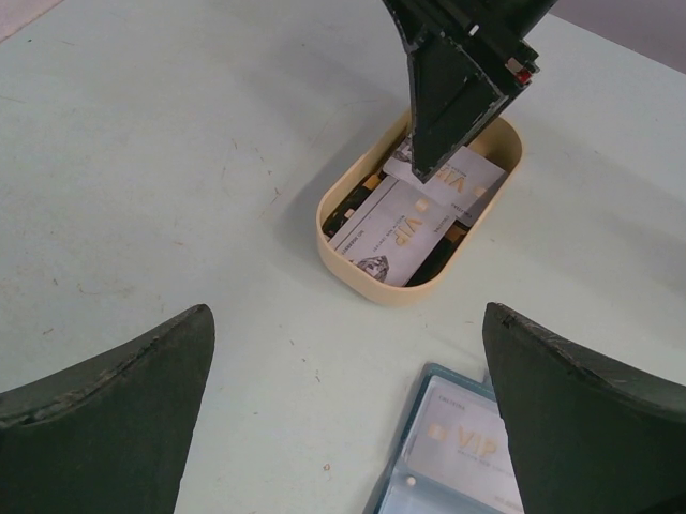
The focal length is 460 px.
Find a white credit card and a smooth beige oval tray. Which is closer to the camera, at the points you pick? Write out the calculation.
White credit card: at (392, 230), depth ≈ 34.7 cm
Smooth beige oval tray: at (496, 144), depth ≈ 39.5 cm
Compare the depths: 34.7 < 39.5
Closer to the camera: white credit card
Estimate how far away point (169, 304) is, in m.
0.332
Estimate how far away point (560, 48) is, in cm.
48.9
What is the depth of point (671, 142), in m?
0.444
